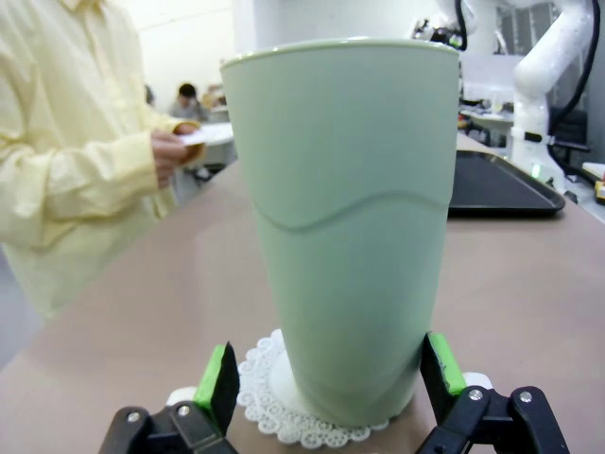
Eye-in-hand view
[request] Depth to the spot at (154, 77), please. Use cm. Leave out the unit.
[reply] 402.3
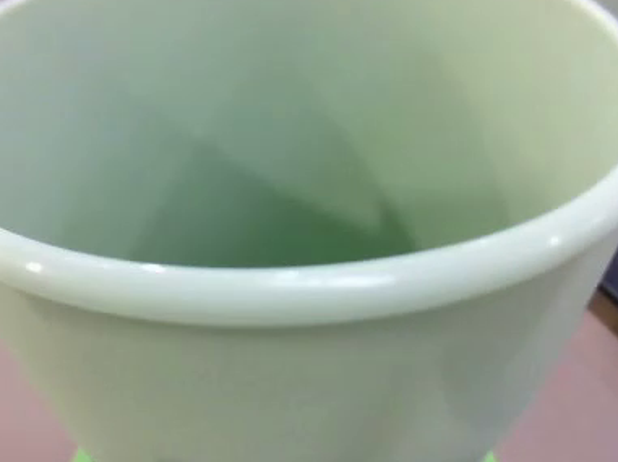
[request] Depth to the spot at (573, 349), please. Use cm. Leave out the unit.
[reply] 21.9
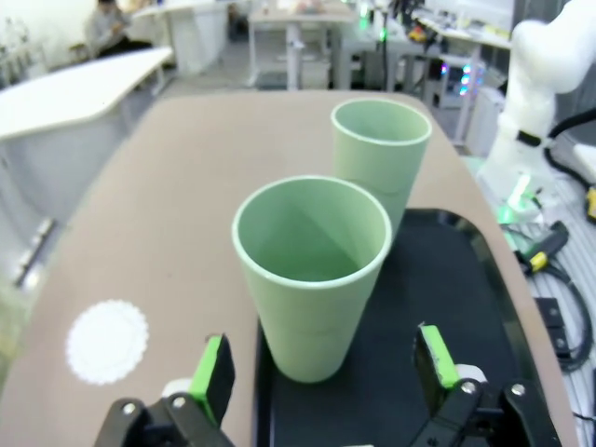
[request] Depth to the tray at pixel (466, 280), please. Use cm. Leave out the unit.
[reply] 34.7
